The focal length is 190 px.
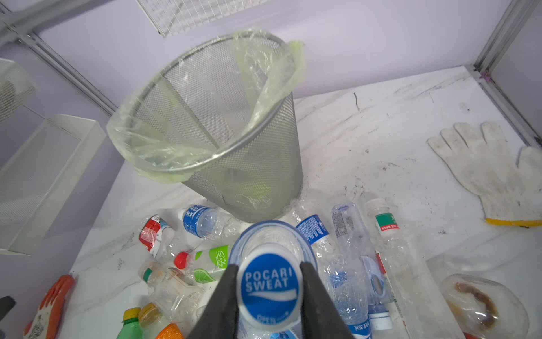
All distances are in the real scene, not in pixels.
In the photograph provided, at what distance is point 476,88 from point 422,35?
177mm

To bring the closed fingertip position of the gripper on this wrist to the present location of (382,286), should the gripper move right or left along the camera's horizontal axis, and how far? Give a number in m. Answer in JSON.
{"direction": "right", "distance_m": 0.181}

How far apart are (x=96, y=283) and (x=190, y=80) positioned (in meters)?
0.543

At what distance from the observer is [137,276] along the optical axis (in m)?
0.468

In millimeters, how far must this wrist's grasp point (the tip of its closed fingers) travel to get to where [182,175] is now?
176

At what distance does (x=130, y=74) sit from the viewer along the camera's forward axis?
0.610m

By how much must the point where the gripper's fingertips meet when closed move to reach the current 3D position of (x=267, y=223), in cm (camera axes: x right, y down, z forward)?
(0.1, -1.9, 1.5)

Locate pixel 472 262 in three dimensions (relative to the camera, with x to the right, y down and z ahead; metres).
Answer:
(0.337, 0.151, 0.312)

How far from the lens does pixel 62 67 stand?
0.583 m

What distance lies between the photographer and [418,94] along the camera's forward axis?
50.1 cm

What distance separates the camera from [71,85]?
61.7cm

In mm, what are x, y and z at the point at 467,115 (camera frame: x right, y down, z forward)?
(459, -104, 437)

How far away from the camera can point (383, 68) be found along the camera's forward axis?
0.548m

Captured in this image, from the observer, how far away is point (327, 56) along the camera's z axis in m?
0.534

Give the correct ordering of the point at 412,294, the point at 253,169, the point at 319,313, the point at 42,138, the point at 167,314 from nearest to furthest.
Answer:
the point at 319,313 → the point at 253,169 → the point at 412,294 → the point at 167,314 → the point at 42,138

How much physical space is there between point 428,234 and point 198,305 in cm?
46.7

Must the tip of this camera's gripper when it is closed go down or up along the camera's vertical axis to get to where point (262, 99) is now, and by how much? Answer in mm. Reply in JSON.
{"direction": "up", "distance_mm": 118}

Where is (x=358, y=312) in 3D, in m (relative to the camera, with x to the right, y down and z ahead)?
(0.123, 0.191, 0.261)

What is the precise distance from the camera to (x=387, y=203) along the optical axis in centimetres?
39.3

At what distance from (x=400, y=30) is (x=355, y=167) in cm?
34.0

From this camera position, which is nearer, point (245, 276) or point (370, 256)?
point (245, 276)

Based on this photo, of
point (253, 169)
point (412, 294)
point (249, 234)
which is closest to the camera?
point (249, 234)

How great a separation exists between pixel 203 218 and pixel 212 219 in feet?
0.072

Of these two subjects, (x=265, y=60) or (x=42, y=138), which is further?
(x=42, y=138)

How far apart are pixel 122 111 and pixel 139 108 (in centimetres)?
2.8

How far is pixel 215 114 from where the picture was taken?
43.9cm
